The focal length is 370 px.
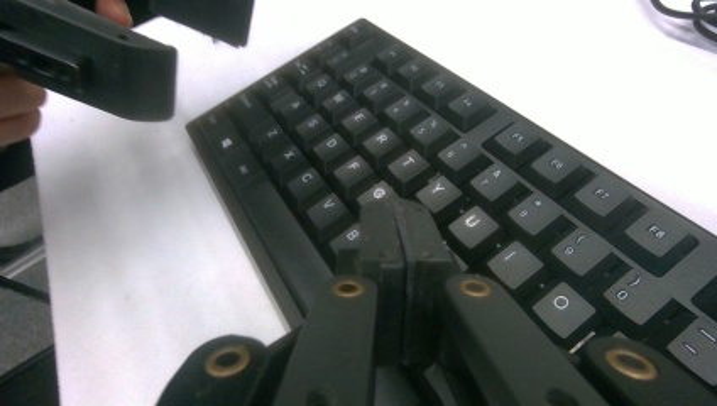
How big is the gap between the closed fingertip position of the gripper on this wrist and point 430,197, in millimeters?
36

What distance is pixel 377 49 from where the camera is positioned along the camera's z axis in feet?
0.682

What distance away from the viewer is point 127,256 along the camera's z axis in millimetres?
184

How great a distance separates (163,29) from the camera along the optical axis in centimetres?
31.5

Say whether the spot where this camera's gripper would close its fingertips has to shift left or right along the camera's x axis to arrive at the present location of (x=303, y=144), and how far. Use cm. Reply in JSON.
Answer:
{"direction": "left", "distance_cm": 3.5}

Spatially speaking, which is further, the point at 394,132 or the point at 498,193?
the point at 394,132

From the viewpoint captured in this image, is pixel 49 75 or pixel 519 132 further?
pixel 519 132

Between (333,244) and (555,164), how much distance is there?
89mm

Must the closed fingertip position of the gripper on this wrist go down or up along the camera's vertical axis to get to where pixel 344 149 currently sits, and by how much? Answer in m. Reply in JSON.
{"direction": "up", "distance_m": 0.031}

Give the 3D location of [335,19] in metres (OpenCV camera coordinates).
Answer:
(-0.017, -0.137, 0.273)

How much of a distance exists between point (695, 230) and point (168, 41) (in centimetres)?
35.4

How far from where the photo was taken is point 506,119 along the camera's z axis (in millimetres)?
160

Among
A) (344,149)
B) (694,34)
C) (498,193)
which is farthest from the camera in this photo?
(694,34)

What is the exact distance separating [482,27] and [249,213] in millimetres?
186

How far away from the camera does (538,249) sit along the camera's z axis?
0.125m

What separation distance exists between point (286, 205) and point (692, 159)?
6.79 inches

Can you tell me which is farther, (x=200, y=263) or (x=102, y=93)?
(x=200, y=263)

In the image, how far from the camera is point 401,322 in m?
0.075

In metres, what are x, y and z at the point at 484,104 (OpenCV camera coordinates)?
(0.056, -0.044, 0.163)

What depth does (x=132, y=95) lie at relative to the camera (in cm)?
10.2

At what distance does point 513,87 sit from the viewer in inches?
7.78

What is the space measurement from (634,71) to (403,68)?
0.119 m

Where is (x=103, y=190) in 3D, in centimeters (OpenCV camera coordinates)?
(-14.9, -0.8, 21.5)

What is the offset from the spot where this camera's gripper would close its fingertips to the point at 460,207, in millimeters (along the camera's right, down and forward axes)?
(30, -5, 27)

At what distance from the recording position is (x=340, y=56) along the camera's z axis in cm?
20.7

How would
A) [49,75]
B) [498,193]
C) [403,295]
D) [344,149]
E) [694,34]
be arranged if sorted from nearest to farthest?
[403,295], [49,75], [498,193], [344,149], [694,34]

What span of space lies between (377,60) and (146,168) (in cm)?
15.0
